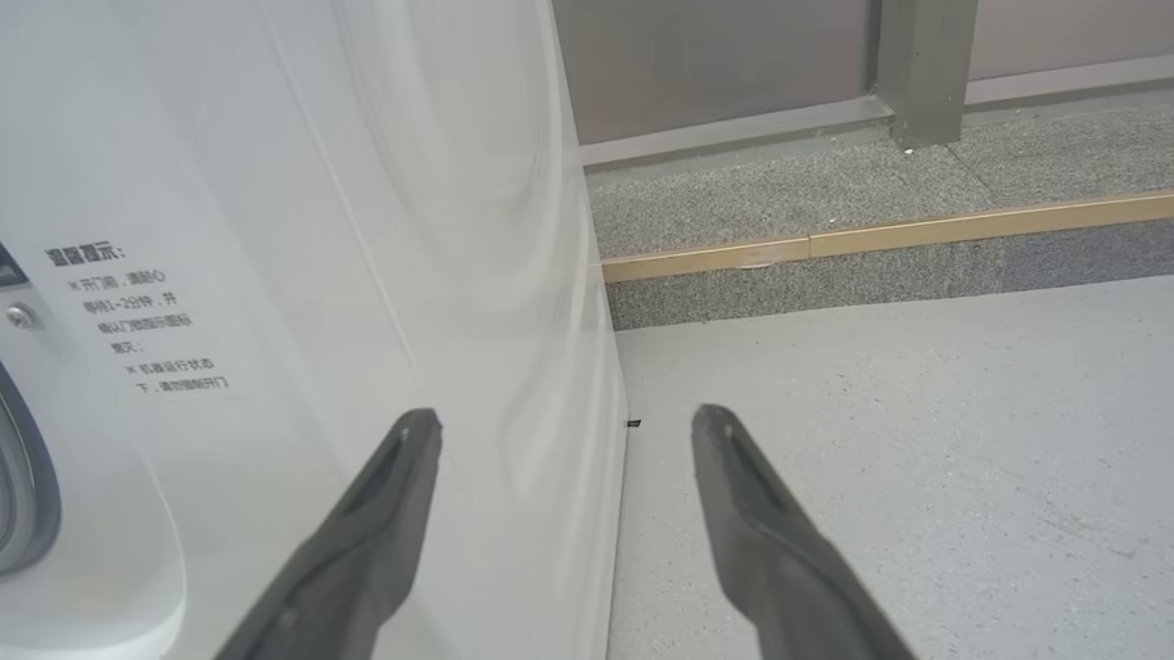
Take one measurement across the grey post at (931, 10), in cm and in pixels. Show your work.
True size ≈ 12.5 cm
Edges: (881, 8), (974, 12)
Size in the image = √((974 - 881)² + (12 - 8)²) = 93 px
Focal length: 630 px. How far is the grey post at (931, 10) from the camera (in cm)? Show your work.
Depth = focal length · true size / size in the image = 630 · 12.5 / 93 = 84.7 cm
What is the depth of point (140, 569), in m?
0.285
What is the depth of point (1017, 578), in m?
0.524
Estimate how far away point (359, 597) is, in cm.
7.4
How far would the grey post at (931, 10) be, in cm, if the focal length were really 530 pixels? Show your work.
Depth = focal length · true size / size in the image = 530 · 12.5 / 93 = 71.2 cm
